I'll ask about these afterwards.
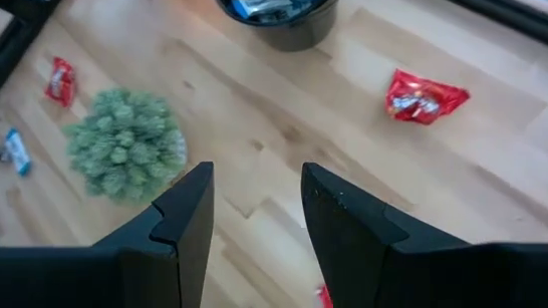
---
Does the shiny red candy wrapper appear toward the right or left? right
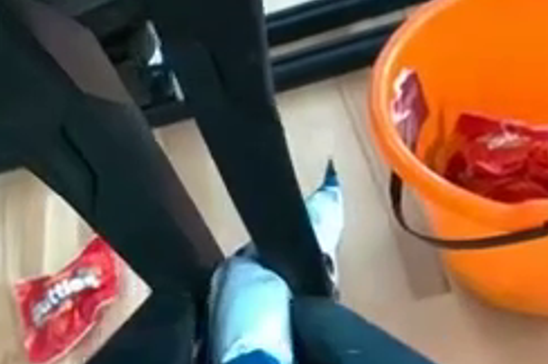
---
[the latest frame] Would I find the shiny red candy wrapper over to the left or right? left
